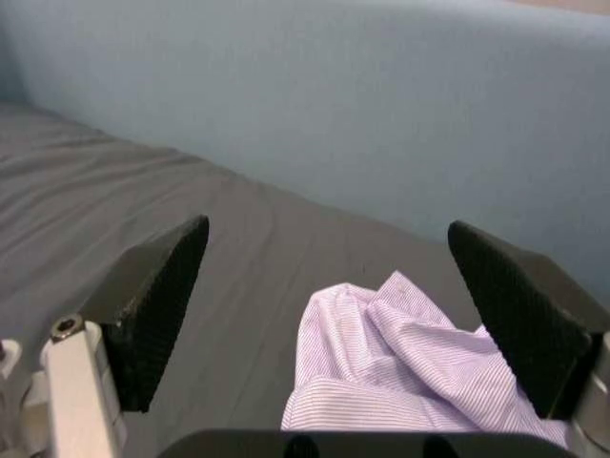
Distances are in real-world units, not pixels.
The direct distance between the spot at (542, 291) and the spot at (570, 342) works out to 1.2 centimetres.
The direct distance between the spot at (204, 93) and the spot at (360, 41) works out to 37.0 centimetres.
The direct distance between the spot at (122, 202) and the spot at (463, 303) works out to 54.6 centimetres.
